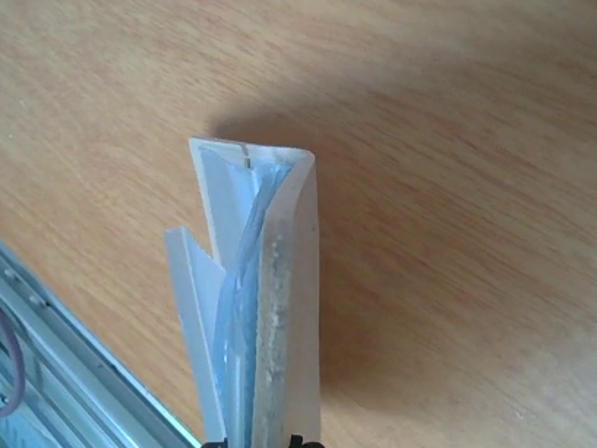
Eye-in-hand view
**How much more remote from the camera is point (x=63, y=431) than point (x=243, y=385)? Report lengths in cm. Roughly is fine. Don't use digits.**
twenty-five centimetres

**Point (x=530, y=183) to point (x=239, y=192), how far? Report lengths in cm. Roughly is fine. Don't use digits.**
nine centimetres

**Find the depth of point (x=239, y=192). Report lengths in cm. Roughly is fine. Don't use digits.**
nineteen centimetres

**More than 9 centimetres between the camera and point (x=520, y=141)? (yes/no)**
yes

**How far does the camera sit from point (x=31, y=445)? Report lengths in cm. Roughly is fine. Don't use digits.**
thirty-seven centimetres

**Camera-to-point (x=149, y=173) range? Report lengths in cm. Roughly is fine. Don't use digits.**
twenty-three centimetres

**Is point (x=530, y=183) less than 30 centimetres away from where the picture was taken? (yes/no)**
yes

